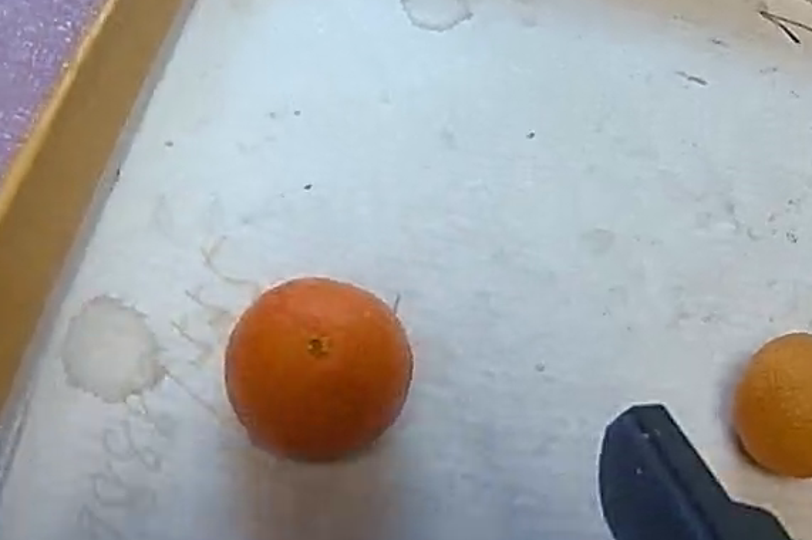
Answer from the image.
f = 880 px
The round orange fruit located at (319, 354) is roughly 35 millimeters across.
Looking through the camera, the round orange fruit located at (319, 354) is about 153 millimeters away.
